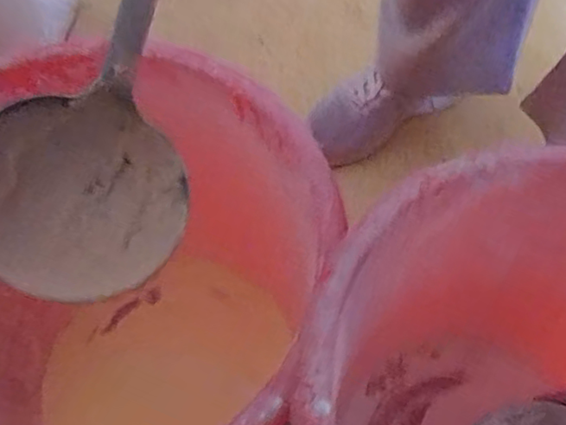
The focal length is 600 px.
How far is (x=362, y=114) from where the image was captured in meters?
0.72

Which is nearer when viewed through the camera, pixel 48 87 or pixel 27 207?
pixel 27 207

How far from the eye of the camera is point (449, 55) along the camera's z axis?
2.144ft

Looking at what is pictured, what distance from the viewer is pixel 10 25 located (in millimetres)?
993

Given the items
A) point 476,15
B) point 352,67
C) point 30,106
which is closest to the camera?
point 30,106

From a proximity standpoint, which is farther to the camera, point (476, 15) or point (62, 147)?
point (476, 15)

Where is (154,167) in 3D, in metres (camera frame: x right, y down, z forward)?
(-0.081, -0.027, 0.398)

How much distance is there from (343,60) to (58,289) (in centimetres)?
60.1

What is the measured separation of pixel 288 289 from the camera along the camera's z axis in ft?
2.12

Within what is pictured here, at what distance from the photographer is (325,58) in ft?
2.81

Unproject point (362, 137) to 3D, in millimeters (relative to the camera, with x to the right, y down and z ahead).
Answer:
(97, -86, 722)

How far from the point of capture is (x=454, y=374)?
0.60 meters

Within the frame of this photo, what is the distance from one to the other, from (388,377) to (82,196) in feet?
1.15

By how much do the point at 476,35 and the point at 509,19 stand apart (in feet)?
0.11

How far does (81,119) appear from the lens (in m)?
0.40

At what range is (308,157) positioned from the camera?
40.4cm

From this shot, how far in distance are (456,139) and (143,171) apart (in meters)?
0.51

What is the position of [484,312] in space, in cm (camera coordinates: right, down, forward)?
(18.8, 9.4, 53.6)

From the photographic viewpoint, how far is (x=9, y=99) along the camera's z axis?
49.2cm

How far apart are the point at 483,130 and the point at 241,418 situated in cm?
59.6

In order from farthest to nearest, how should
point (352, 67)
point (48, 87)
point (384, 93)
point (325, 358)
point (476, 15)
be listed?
point (352, 67) → point (384, 93) → point (476, 15) → point (48, 87) → point (325, 358)

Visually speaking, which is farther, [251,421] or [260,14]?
[260,14]

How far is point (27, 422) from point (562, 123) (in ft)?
2.02
